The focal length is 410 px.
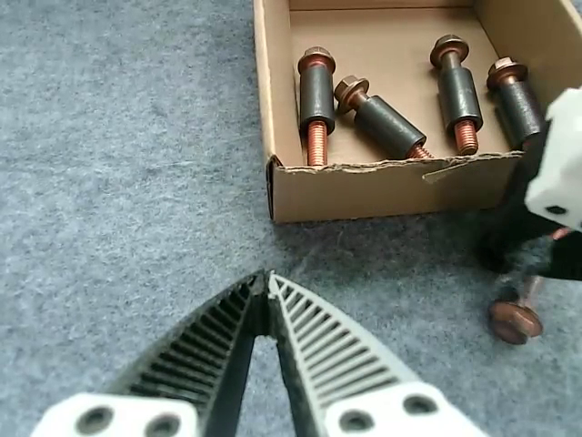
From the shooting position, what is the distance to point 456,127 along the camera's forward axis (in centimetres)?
21.2

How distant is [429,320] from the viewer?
0.576ft

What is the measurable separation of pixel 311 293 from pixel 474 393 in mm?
94

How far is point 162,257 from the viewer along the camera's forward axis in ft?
0.611

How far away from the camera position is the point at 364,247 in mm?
191

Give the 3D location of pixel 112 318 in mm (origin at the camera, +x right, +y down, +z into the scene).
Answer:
(-75, 41, 173)

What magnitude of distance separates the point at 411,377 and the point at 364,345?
0.045ft

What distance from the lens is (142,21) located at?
0.851ft

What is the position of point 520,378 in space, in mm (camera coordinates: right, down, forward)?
(93, 64, 166)

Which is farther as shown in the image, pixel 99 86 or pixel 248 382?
pixel 99 86

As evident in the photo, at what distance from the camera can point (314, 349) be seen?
9.5 centimetres

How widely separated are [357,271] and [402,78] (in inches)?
4.85

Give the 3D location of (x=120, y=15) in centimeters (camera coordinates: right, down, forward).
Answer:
(-10.8, -12.9, 26.1)

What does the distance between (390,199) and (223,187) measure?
0.267 ft

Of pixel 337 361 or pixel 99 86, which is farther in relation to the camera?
pixel 99 86

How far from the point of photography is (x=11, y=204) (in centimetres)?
19.7

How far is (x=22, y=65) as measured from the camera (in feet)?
0.788

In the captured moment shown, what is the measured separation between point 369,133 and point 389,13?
4.16 inches

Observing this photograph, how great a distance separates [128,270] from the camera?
18.3 centimetres

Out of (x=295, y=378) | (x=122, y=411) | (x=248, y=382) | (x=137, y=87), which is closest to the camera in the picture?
(x=122, y=411)

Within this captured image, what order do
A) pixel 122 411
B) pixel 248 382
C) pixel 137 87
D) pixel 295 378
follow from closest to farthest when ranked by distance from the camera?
pixel 122 411
pixel 295 378
pixel 248 382
pixel 137 87

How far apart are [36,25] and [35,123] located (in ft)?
0.270
